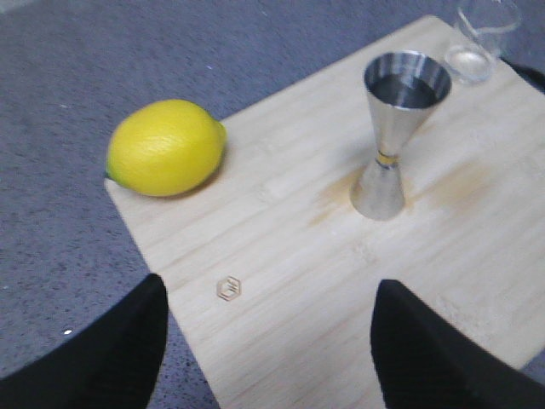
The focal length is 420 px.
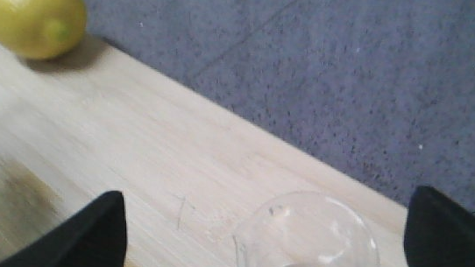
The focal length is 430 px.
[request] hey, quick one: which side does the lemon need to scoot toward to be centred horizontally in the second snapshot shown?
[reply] right
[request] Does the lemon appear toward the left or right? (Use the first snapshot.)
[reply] left
